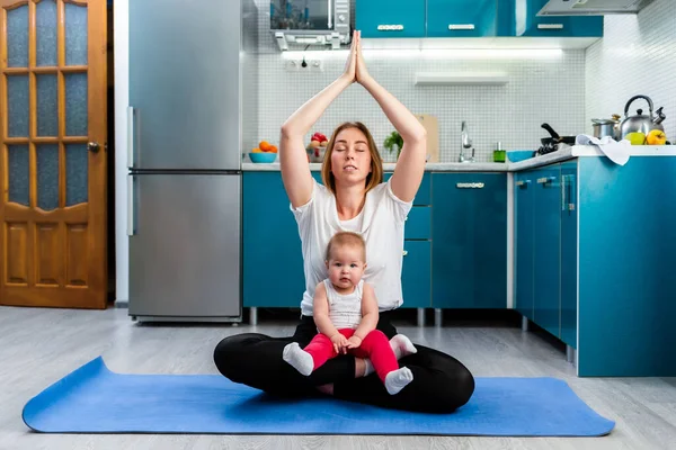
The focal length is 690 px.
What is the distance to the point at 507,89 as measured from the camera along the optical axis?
442 centimetres

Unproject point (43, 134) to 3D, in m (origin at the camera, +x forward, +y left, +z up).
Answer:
(4.63, 1.97, 0.61)

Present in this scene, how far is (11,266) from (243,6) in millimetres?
2368

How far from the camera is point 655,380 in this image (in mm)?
2580

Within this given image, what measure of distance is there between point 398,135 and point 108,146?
206 centimetres

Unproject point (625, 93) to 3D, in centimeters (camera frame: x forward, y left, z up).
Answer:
(367, -153, 70)

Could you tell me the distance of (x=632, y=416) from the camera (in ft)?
6.82

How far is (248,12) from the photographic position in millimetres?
4008

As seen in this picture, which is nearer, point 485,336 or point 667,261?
point 667,261

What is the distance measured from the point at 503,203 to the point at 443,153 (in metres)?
0.75

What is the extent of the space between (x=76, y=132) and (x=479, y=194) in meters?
2.66

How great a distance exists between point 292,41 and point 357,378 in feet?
8.70

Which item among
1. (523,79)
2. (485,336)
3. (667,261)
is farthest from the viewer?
(523,79)

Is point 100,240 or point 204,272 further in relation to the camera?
point 100,240

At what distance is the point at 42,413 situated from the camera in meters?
2.00

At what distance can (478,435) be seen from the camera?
1.85m

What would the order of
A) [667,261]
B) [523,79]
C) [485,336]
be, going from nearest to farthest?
[667,261] < [485,336] < [523,79]

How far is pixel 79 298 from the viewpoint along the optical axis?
14.8 ft

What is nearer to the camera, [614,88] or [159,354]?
[159,354]

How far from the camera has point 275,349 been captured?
2.10m

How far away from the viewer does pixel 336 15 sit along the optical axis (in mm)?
4047

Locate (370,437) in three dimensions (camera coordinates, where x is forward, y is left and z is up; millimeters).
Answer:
(1843, -85, -565)

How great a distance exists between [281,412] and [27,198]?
333 centimetres
